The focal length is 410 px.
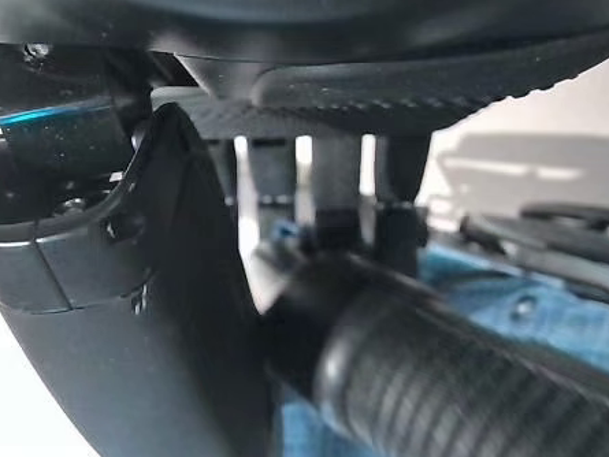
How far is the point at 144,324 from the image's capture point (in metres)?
0.061

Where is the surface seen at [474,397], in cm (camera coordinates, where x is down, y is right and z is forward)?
(2.9, 2.9, 7.0)

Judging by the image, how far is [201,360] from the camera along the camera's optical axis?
0.226ft

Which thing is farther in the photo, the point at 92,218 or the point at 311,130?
the point at 311,130

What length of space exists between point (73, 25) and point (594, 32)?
69 millimetres

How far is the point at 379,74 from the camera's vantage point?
6.5 cm

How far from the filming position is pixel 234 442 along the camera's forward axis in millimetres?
78

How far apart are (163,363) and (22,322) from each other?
22mm

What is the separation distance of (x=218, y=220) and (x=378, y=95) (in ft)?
0.113

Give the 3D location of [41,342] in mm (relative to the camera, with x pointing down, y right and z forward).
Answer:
(18, -41, 61)

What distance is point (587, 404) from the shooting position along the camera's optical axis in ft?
0.208

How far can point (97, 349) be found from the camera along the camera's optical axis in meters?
0.062

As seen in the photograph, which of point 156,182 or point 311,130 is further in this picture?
point 311,130

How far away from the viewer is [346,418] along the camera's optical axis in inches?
3.08

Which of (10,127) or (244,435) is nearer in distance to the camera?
(10,127)

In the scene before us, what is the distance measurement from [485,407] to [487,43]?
0.056 metres

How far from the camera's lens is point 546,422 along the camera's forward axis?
2.51 inches

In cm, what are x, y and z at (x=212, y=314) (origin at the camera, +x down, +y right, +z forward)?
(1.5, -1.7, 7.2)

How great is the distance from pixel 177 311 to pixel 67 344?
0.018 metres

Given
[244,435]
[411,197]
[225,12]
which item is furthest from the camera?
[411,197]

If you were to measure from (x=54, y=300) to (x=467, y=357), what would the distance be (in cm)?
7.0

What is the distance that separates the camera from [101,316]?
5.9 centimetres

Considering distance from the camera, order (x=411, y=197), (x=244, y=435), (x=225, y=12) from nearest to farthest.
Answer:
(x=225, y=12), (x=244, y=435), (x=411, y=197)
